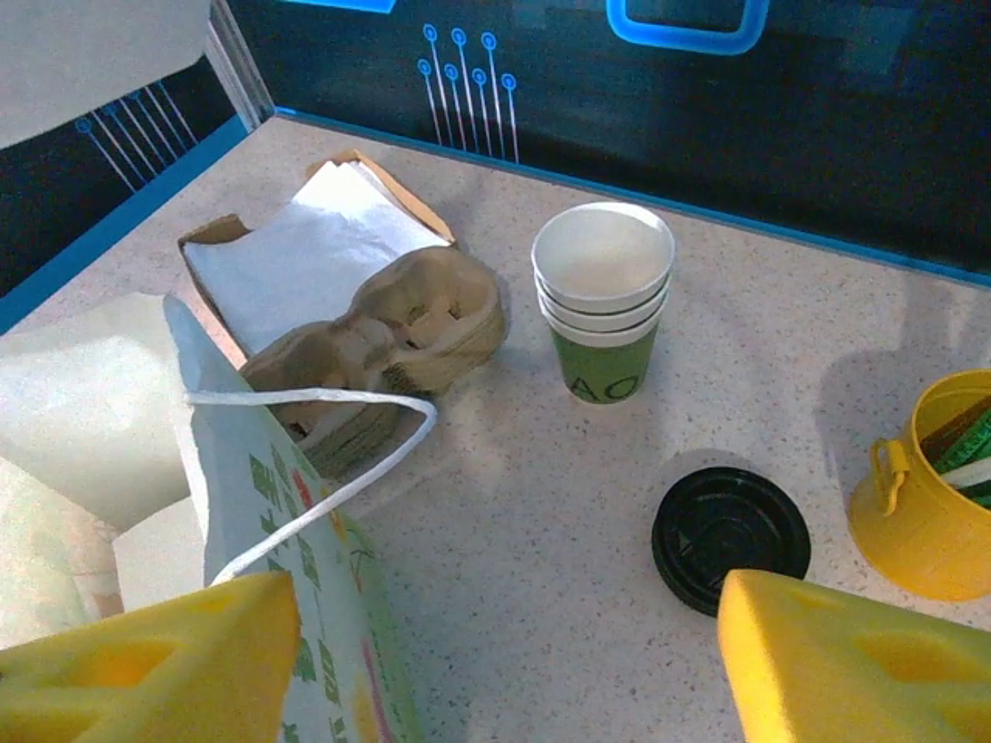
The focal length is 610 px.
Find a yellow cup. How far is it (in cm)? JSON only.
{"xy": [917, 530], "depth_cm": 32.6}
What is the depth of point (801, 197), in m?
0.552
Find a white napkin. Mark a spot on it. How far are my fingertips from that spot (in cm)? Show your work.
Where the fingertips would meet: at (506, 602), depth: about 9.3 cm
White napkin: at (290, 274), depth: about 57.7 cm
Ahead = object depth - fingertip depth = 57.7 - 9.3 = 48.4 cm
Right of the fingertips: about -19.9 cm
Down from the fingertips: about -13.3 cm
Distance = sqrt(ahead^2 + right^2 + down^2) = sqrt(48.4^2 + (-19.9)^2 + (-13.3)^2) = 54.0 cm
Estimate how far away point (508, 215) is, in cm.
63.4
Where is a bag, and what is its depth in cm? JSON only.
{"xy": [101, 424], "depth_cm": 26.6}
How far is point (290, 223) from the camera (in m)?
0.623
